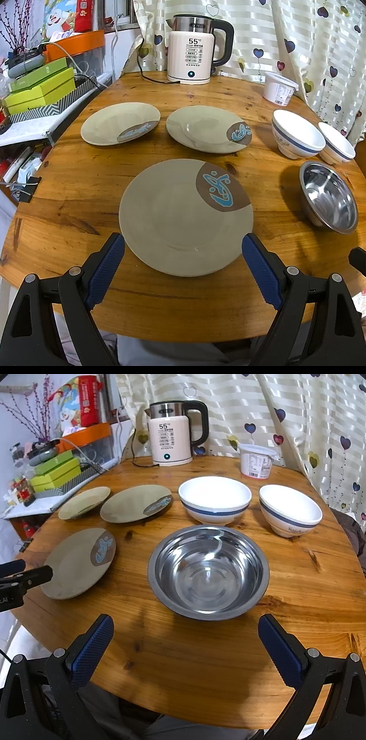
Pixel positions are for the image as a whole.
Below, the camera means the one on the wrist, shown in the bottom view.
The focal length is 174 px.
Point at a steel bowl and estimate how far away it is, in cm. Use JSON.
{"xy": [209, 571], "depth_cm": 21.9}
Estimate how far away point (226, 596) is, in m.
0.192
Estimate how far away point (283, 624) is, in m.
0.167
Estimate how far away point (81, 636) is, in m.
0.076
